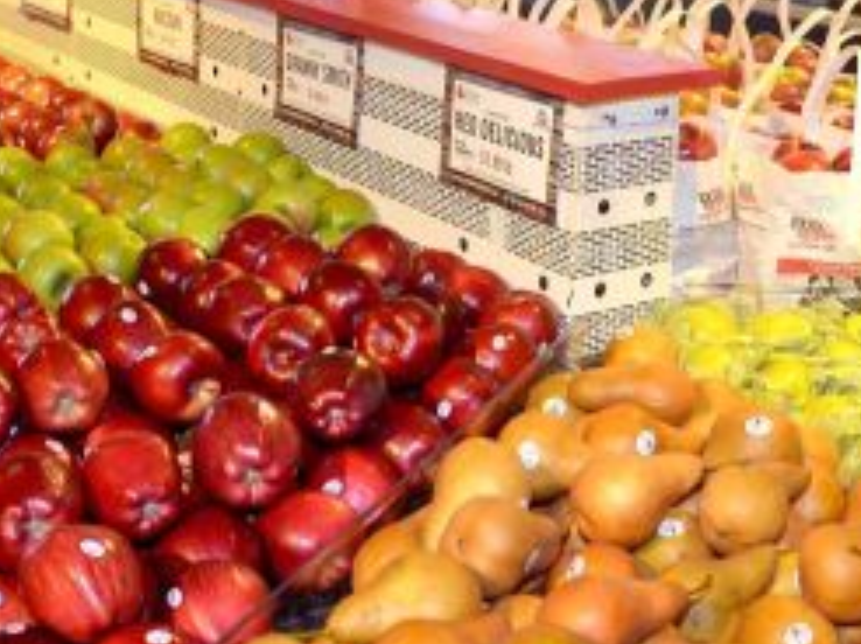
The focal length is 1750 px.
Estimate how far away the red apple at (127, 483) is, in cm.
189.6
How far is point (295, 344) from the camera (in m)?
2.148
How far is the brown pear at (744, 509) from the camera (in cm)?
184.2
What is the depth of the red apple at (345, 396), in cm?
201.2
